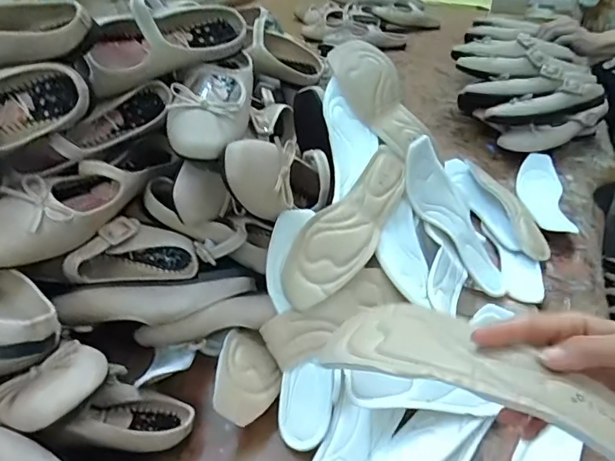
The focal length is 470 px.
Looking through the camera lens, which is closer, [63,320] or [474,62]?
[63,320]

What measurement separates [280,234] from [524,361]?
0.304 metres

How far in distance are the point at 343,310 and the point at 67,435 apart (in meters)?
0.271

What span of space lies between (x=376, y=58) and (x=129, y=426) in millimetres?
516

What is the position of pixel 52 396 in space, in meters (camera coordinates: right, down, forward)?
(-0.196, 0.128, 0.380)

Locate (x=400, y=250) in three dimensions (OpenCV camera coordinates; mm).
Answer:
(108, 23, 535)

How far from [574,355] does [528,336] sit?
1.09 inches

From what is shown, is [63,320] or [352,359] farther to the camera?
[63,320]

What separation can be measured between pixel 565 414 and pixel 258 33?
2.140ft

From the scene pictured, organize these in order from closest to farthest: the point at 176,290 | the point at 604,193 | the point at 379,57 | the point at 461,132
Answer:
the point at 176,290 → the point at 379,57 → the point at 604,193 → the point at 461,132

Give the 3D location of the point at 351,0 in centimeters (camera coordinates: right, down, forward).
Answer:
(15.3, -78.4, 159.2)

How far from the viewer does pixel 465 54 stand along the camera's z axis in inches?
36.40

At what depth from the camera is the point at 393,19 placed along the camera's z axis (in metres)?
1.497

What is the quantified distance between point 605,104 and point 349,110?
1.795ft

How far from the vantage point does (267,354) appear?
0.509 metres

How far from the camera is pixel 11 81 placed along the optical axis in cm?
47.8

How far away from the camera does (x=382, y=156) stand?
0.577m

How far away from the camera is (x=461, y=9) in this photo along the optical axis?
1.665 meters

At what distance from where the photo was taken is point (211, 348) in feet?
1.844

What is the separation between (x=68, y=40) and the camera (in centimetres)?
45.8

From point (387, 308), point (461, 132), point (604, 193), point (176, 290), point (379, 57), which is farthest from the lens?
point (461, 132)

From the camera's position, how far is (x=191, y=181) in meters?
0.513

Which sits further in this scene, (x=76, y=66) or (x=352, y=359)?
(x=76, y=66)
